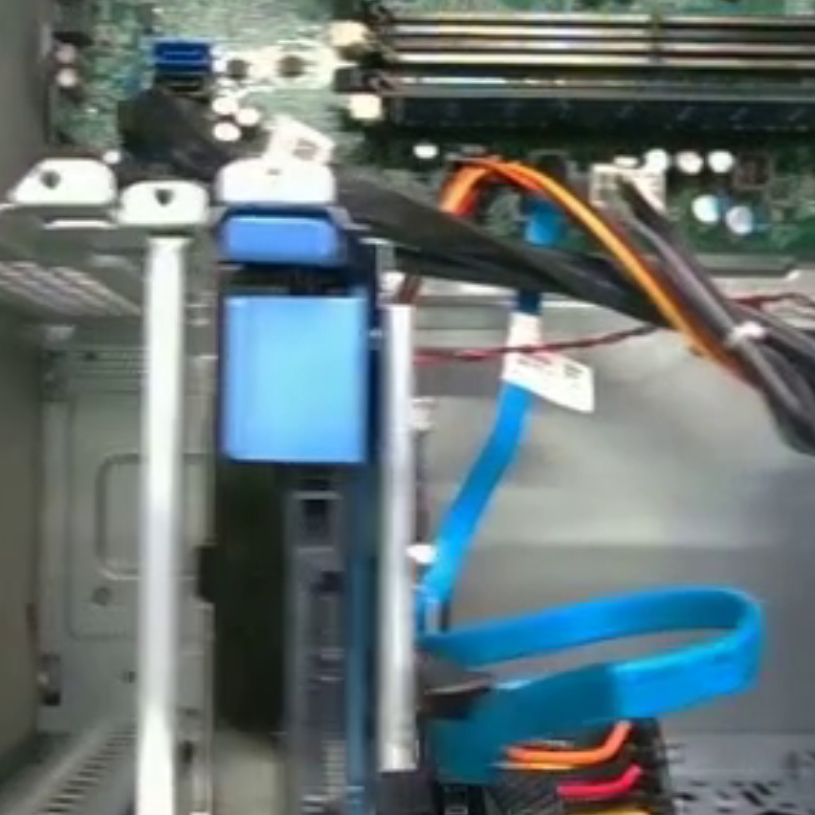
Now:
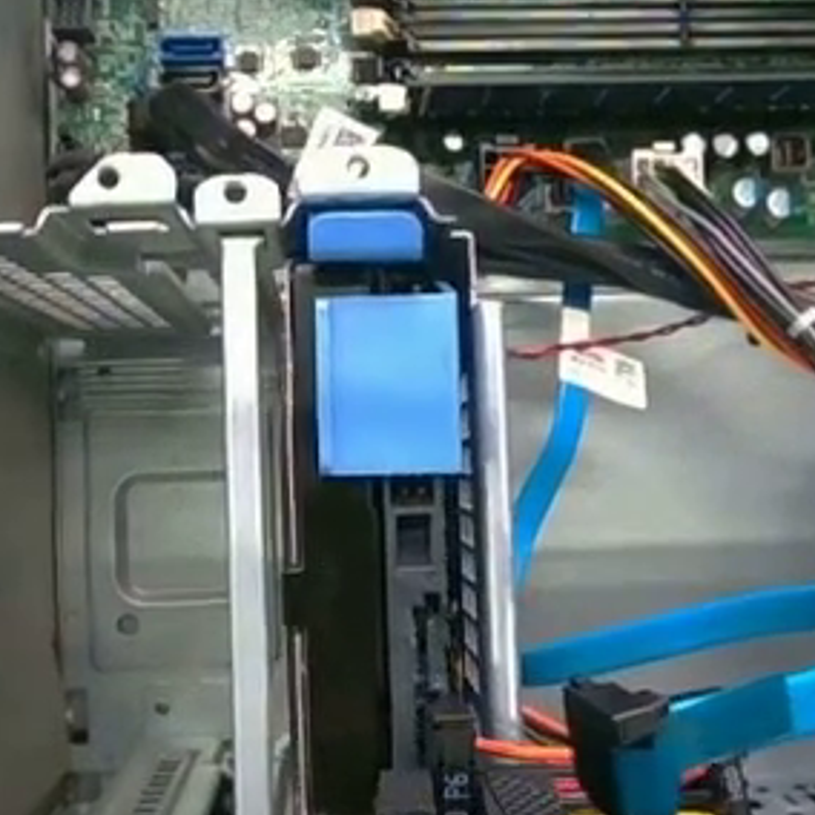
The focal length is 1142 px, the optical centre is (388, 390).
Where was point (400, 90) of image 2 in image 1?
[375, 99]
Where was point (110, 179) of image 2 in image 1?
[52, 180]
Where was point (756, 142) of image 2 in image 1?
[719, 159]
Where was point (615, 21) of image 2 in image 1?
[587, 39]
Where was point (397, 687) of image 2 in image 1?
[291, 658]
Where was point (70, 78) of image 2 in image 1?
[66, 79]
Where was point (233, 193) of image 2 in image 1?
[163, 197]
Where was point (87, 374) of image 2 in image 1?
[75, 358]
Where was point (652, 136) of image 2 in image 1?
[617, 151]
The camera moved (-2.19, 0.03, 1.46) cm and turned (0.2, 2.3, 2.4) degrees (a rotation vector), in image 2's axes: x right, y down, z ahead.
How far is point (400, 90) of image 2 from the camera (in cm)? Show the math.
Same point in image 1: (375, 99)
Lens distortion: small
With the camera's turn undone = (375, 99) rotated by (-0.2, -2.3, -2.4) degrees = (317, 105)
Parallax in x = 317 − 400 = -83 px
Pixels from centre = 317 − 388 = -71 px
Depth = (focal length × move right − pixels from centre × move ahead) ÷ parallax = (1142 × (-2.19) − (-71) × 1.46) ÷ (-83) = (-2500.98 − (-103.66)) ÷ (-83) = -2397.32 ÷ (-83) = 28.9 cm
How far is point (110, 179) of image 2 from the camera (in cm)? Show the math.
Same point in image 1: (52, 180)
Lens distortion: small
With the camera's turn undone = (52, 180) rotated by (-0.2, -2.3, -2.4) degrees = (-7, 197)
Parallax in x = -7 − 110 = -117 px
Pixels from centre = -7 − 388 = -395 px
Depth = (focal length × move right − pixels from centre × move ahead) ÷ parallax = (1142 × (-2.19) − (-395) × 1.46) ÷ (-117) = (-2500.98 − (-576.7)) ÷ (-117) = -1924.28 ÷ (-117) = 16.4 cm
